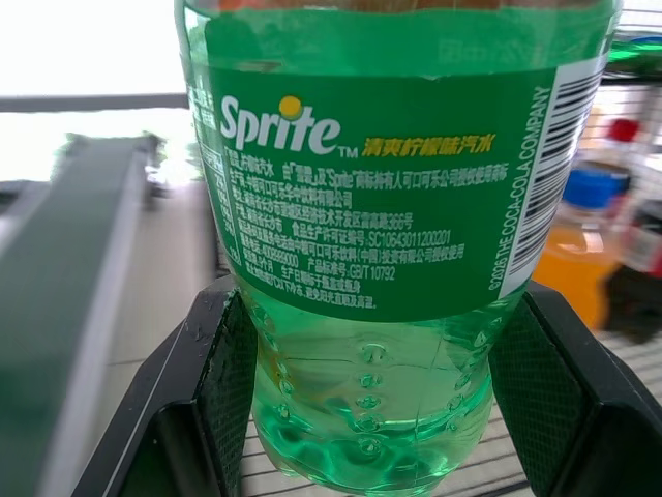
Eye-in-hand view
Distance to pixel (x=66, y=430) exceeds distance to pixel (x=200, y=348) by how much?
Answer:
Around 12.8 cm, I think.
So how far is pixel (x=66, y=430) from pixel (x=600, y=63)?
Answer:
Roughly 24.4 cm.
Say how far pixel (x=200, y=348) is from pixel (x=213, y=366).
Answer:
Straight line: 0.4 cm.
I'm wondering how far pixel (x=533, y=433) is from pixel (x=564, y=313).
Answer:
The distance is about 2.2 cm.
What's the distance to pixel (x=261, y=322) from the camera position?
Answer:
Roughly 7.0 cm from the viewpoint.
